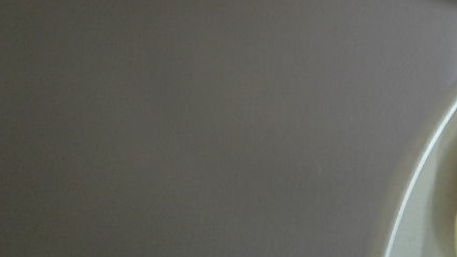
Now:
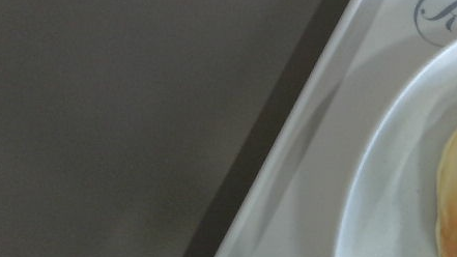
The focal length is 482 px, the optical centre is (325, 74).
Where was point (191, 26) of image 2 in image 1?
out of view
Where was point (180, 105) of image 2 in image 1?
out of view
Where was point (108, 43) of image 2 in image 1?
out of view
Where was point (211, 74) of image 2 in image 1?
out of view
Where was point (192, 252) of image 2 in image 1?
out of view
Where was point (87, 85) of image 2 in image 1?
out of view
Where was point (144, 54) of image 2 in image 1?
out of view
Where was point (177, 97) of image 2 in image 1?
out of view
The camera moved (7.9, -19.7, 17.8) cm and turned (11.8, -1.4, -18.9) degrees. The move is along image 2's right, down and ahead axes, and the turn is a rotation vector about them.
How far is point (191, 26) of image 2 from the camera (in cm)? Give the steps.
In image 1: out of view, so can't triangulate
Depth by eye ≈ 16.7 cm
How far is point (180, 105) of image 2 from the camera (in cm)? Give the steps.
In image 1: out of view, so can't triangulate
Depth by eye ≈ 16.4 cm
